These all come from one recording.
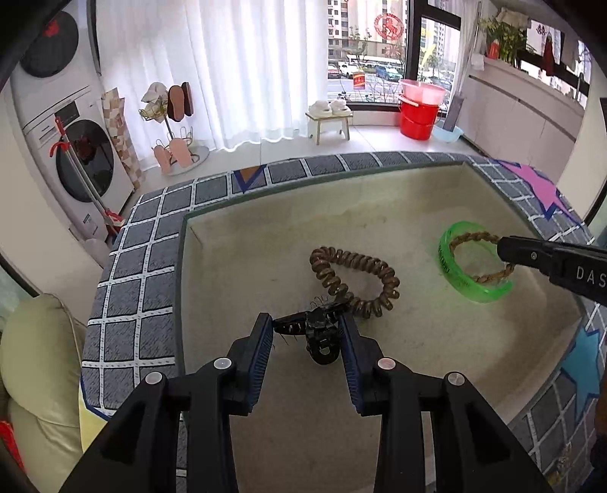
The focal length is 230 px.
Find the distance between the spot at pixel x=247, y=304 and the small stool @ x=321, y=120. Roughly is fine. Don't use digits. one hundred forty-seven centimetres
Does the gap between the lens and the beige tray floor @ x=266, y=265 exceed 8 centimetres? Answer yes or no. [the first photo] yes
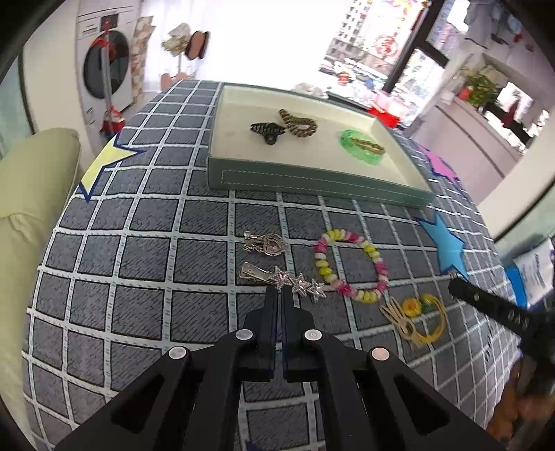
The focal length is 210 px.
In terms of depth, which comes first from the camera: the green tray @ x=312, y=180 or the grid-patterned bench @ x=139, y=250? the grid-patterned bench
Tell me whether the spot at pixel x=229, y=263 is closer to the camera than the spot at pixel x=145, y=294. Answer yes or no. no
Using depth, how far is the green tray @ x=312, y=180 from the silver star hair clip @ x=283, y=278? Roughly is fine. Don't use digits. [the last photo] nine centimetres
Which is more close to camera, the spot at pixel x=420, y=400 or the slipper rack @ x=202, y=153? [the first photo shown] the spot at pixel x=420, y=400
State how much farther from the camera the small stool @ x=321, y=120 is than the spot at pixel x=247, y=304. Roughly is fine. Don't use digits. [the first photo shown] one hundred fourteen centimetres
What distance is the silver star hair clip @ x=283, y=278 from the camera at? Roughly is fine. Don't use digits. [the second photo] fifteen centimetres
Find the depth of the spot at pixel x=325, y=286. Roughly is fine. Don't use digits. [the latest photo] fifteen centimetres
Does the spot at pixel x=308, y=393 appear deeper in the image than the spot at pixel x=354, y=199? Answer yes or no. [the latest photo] no
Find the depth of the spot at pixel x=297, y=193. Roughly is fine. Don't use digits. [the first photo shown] eighteen centimetres
